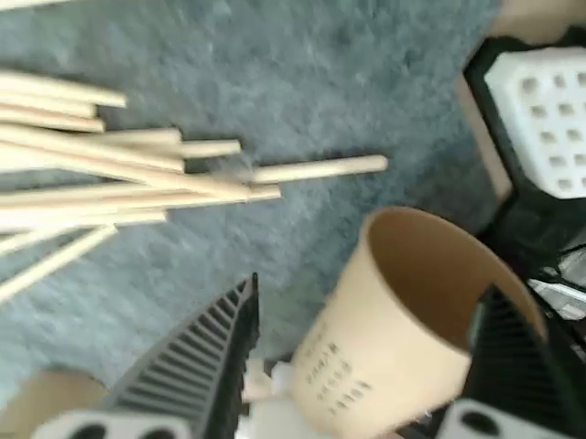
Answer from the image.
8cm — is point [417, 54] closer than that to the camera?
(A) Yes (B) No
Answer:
(B)
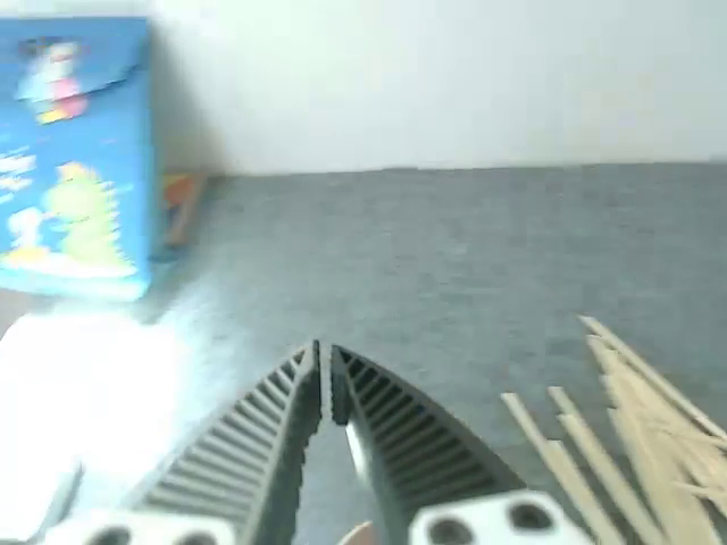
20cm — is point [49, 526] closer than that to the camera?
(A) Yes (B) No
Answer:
(B)
